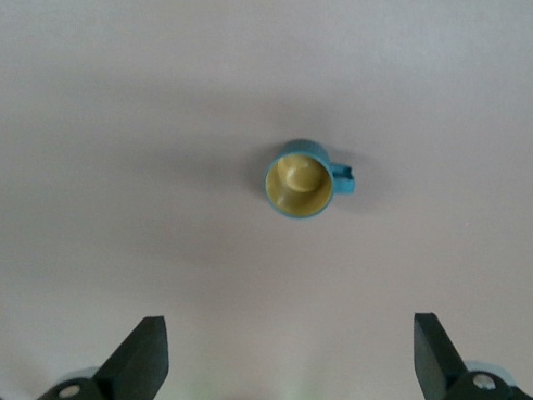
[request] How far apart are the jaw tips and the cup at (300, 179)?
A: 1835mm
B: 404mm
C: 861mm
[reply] B
